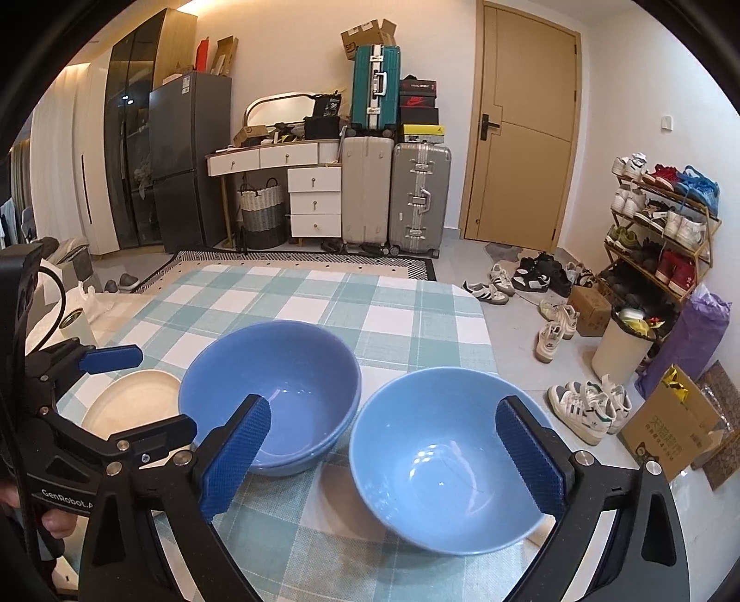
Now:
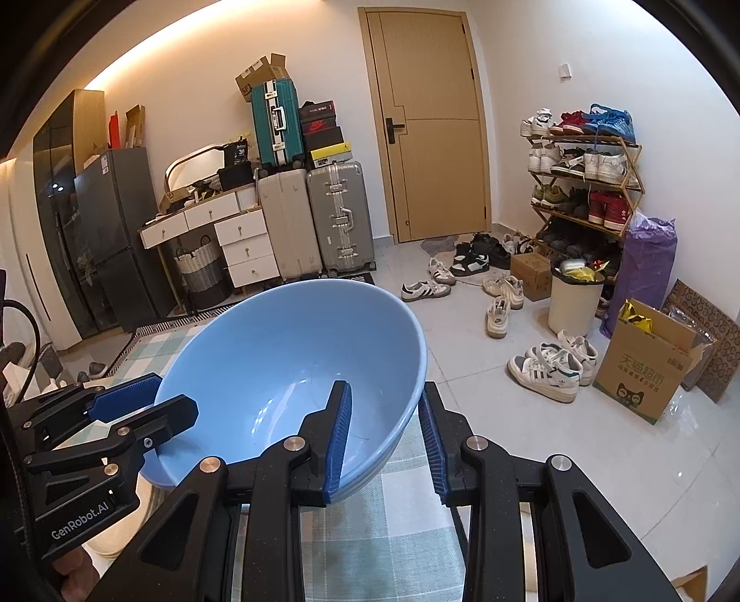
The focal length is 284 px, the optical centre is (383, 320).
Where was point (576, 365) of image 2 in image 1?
[611, 411]
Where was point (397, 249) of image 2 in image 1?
[461, 244]
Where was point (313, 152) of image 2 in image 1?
[406, 126]
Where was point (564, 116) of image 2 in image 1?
[658, 167]
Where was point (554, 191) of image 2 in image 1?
[630, 237]
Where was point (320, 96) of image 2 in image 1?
[421, 73]
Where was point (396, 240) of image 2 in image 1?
[462, 234]
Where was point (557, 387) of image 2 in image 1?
[588, 427]
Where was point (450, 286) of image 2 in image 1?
[508, 297]
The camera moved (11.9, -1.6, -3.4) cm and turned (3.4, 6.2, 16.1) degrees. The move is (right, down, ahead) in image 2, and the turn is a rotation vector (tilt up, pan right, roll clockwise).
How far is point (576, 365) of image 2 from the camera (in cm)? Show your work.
Match in image 1: (611, 411)
Lens distortion: too large to triangulate
Depth ≈ 89.5 cm
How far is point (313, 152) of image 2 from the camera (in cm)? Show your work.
Match in image 1: (406, 126)
Lens distortion: too large to triangulate
Depth ≈ 174.0 cm
